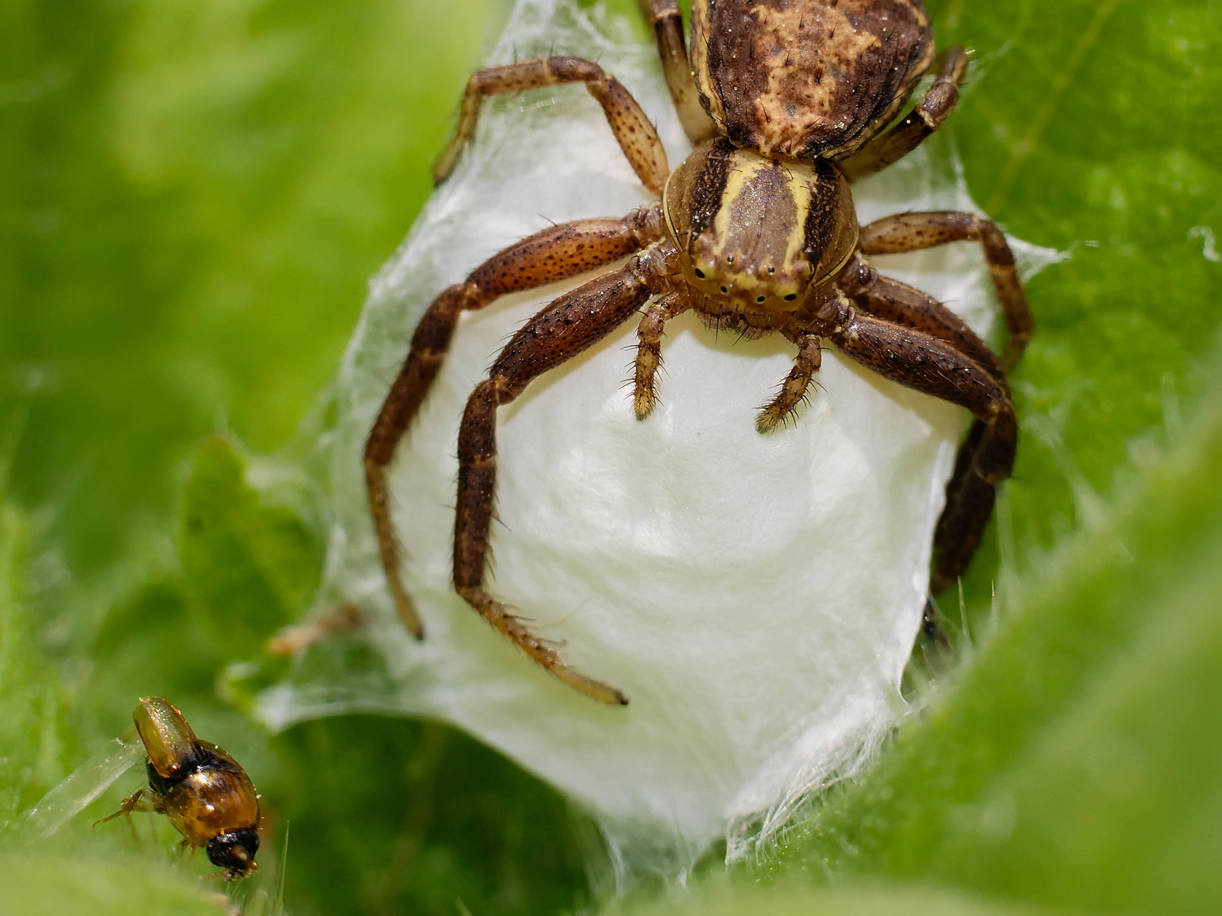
[request] Does the common crab spider at [737, 231] measure less than 0.92 inches from side to side? Yes or no?
[reply] yes
